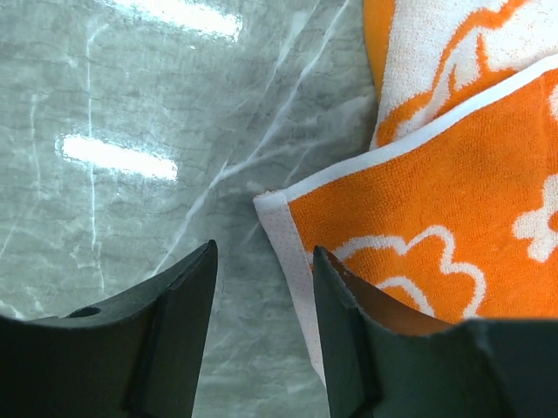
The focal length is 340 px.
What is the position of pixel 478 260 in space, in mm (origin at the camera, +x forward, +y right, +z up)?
(188, 112, -28)

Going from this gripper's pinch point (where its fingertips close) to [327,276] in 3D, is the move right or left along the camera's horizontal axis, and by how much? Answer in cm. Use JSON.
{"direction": "right", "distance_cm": 2.2}

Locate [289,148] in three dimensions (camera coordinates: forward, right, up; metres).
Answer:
(0.159, 0.005, 0.029)

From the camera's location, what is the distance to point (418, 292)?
0.189 m

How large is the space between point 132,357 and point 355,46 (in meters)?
0.142

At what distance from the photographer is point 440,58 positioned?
148 mm

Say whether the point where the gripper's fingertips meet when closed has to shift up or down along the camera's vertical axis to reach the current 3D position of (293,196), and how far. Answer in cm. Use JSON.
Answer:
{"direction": "up", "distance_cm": 2.5}

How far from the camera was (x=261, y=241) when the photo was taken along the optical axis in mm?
176

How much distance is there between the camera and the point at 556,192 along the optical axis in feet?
0.580

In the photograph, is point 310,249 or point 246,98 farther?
point 310,249

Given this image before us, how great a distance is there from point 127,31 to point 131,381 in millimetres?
128

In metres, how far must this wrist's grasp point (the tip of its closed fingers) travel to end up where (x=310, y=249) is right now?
0.032

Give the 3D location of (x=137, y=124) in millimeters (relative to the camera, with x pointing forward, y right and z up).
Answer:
(147, -61, 38)

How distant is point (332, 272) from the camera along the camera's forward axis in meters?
0.108

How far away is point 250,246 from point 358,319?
108 millimetres

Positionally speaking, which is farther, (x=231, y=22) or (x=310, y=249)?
(x=310, y=249)

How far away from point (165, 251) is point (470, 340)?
0.512 feet

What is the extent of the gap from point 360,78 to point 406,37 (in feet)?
0.080

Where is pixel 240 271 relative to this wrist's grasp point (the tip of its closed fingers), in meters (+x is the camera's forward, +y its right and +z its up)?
(0.031, -0.014, -0.014)

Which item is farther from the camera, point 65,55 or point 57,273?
point 57,273

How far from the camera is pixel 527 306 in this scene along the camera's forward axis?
0.204 meters

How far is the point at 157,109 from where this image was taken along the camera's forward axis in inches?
5.74

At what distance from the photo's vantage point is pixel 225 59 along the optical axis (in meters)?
0.142

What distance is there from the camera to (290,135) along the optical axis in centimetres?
15.7

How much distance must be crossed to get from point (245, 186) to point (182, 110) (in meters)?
0.044
